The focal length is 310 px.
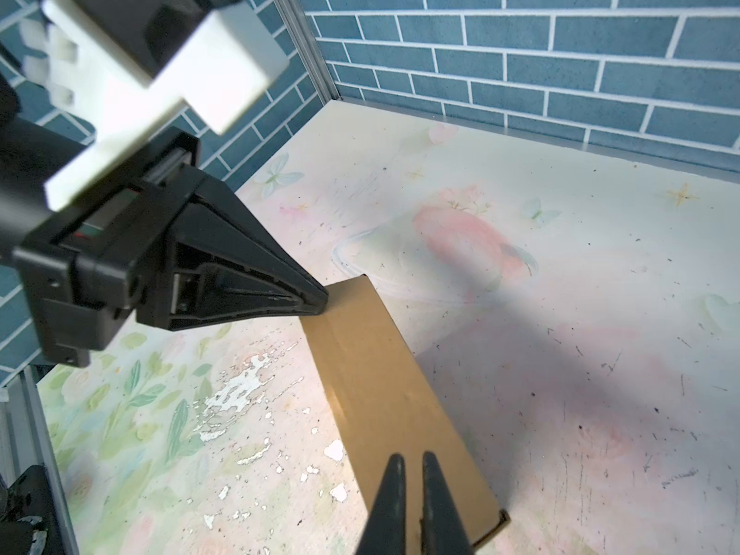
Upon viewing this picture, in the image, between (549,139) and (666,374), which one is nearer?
(666,374)

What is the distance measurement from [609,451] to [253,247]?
29.7 centimetres

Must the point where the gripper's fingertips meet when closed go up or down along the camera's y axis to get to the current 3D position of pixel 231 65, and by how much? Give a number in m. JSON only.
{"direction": "up", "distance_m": 0.113}

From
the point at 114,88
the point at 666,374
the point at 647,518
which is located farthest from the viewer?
the point at 666,374

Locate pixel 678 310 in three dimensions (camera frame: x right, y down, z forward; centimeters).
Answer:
(28.9, 2.8, 25.9)

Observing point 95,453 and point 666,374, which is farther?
point 95,453

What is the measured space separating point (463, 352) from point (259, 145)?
61.4 cm

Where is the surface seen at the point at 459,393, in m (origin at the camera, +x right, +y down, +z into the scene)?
(0.089, 0.108, 0.296)

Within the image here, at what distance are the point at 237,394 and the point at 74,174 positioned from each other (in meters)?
0.325

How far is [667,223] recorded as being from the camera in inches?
11.94

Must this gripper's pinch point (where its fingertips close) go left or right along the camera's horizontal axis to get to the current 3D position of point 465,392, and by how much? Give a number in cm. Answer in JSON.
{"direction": "right", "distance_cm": 8.4}

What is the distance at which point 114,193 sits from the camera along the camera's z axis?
0.134 meters

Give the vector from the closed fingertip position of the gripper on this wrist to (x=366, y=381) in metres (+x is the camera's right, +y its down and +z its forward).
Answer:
(-0.011, -0.003, 0.071)

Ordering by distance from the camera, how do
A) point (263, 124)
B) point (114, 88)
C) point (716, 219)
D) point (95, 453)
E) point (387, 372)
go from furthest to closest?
point (263, 124) → point (95, 453) → point (716, 219) → point (387, 372) → point (114, 88)

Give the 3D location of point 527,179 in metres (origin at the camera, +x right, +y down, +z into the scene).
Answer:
(0.214, -0.123, 0.403)

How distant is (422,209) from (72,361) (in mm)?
383

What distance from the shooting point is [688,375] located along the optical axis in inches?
9.11

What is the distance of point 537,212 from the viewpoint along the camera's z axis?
37.1cm

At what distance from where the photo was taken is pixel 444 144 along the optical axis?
0.502m

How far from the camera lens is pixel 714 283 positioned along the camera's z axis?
0.258 metres

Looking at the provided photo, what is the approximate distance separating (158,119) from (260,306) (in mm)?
94

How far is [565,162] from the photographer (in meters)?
0.396

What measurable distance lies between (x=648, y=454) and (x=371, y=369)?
0.239m

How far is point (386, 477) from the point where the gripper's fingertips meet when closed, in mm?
13

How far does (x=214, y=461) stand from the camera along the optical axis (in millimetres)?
362

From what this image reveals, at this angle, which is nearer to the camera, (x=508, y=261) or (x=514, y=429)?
(x=514, y=429)

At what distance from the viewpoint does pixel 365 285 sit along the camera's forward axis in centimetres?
20.7
